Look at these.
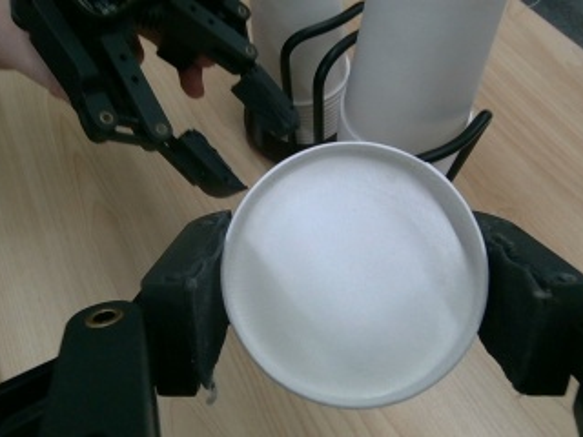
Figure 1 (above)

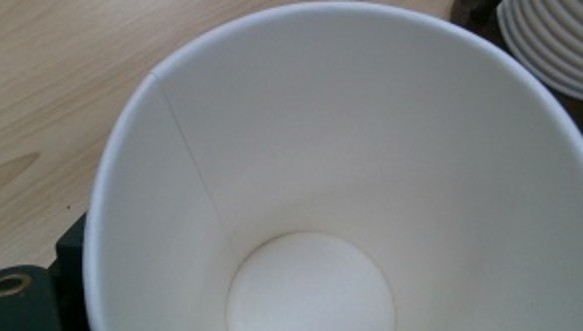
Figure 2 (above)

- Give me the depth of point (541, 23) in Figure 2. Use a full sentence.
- Looking through the camera, point (541, 23) in Figure 2 is about 16.5 cm away.
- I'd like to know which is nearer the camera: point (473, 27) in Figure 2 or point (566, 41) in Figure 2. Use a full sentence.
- In the depth comparison of point (473, 27) in Figure 2 and point (566, 41) in Figure 2, the closer one is point (566, 41) in Figure 2.
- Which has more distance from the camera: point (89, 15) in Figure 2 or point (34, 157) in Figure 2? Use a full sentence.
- When point (34, 157) in Figure 2 and point (89, 15) in Figure 2 are compared by camera distance, the farther is point (89, 15) in Figure 2.
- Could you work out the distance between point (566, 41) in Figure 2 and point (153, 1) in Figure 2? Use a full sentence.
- The straight-line distance between point (566, 41) in Figure 2 and point (153, 1) in Figure 2 is 16.5 cm.
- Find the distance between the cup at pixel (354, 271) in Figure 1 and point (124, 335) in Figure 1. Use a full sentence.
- Going straight from the cup at pixel (354, 271) in Figure 1 to point (124, 335) in Figure 1 covers 4.5 cm.
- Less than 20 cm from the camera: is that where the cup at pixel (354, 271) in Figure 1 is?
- Yes.
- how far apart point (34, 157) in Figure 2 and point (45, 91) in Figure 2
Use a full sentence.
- As the crow flies, point (34, 157) in Figure 2 to point (45, 91) in Figure 2 is 2.9 cm.
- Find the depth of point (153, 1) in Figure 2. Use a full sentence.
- The camera depth at point (153, 1) in Figure 2 is 19.2 cm.
